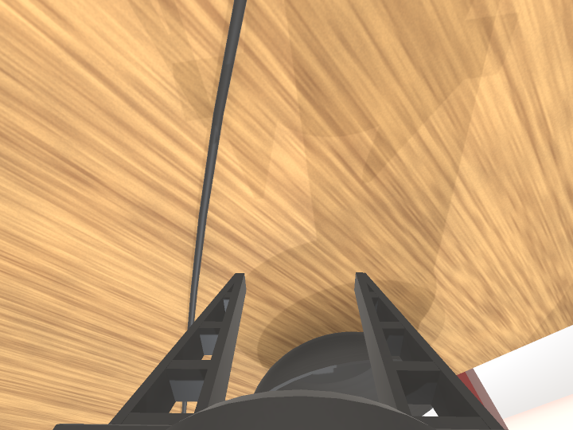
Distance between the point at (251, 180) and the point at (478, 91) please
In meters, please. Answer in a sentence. In the real scene, the point at (251, 180) and the point at (478, 91) are separated by 0.091 metres, point to point.
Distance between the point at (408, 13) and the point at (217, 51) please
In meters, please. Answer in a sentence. In the real scene, the point at (408, 13) and the point at (217, 51) are separated by 0.060 metres, point to point.
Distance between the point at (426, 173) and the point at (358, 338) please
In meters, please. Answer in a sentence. In the real scene, the point at (426, 173) and the point at (358, 338) are separated by 0.098 metres, point to point.
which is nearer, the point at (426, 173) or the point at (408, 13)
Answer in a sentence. The point at (426, 173) and the point at (408, 13) differ in depth, and the closer of them is the point at (408, 13).
